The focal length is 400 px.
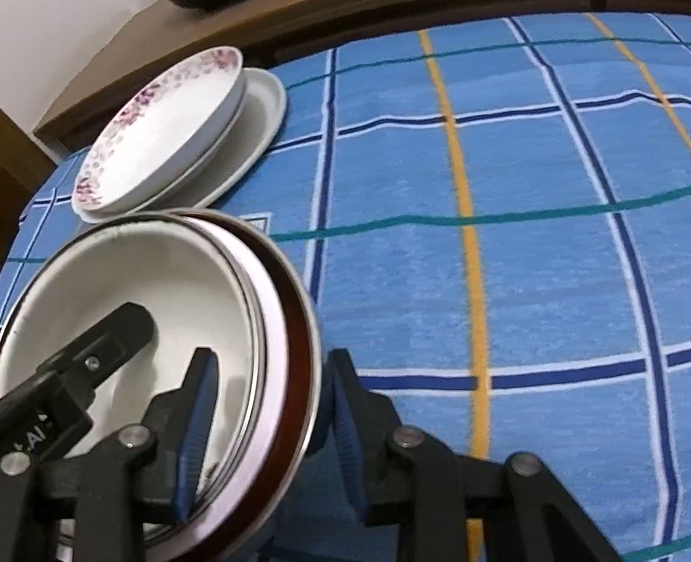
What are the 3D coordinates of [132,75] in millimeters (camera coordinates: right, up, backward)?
(-230, 231, -360)

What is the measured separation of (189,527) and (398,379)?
104 mm

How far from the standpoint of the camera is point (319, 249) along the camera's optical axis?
0.207m

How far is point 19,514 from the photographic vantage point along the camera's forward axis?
0.147ft

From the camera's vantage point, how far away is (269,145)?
25.6 centimetres

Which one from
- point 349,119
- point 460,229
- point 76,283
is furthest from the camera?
point 349,119

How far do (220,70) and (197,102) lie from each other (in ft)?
0.117

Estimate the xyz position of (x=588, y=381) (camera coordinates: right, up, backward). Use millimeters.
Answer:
(99, -40, -136)

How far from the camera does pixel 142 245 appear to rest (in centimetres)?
12.7

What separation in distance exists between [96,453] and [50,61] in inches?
26.12

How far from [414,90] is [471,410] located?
0.203m

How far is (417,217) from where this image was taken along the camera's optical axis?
0.643 ft

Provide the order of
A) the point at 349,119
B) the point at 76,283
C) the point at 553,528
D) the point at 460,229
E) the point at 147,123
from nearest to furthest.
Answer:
the point at 553,528, the point at 76,283, the point at 460,229, the point at 349,119, the point at 147,123

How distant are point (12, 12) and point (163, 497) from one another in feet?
2.267

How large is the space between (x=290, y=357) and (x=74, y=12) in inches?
29.46

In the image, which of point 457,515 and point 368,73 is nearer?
point 457,515

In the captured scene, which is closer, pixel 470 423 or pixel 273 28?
pixel 470 423

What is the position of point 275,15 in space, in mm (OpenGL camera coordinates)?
(-54, 244, -308)

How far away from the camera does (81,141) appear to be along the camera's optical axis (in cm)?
45.1

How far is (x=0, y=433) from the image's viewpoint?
64 mm

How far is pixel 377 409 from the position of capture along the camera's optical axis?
94mm

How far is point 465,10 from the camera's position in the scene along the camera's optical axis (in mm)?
293
